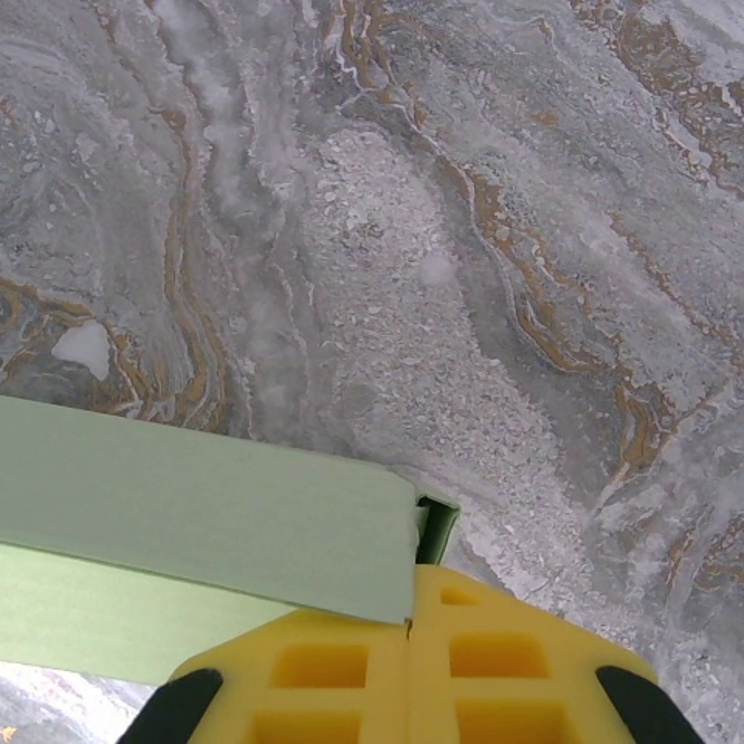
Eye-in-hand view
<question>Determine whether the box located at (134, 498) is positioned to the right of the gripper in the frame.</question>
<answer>No.</answer>
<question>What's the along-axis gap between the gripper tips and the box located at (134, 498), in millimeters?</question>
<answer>Approx. 6 mm.</answer>
